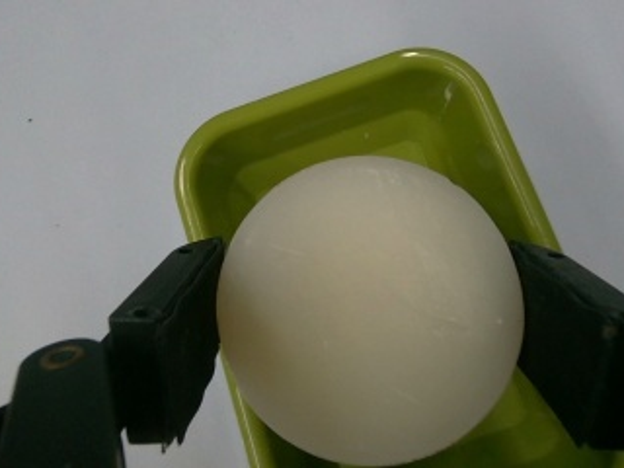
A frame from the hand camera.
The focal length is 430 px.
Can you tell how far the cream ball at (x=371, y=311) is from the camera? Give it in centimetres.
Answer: 7.5 centimetres
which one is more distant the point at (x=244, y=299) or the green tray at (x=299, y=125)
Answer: the green tray at (x=299, y=125)
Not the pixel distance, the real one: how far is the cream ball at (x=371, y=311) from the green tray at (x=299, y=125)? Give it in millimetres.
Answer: 72 millimetres
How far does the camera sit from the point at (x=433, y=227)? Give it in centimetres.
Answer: 7.7 centimetres
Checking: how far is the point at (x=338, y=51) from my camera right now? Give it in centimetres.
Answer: 16.3 centimetres
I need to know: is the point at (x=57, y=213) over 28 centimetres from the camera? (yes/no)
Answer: no
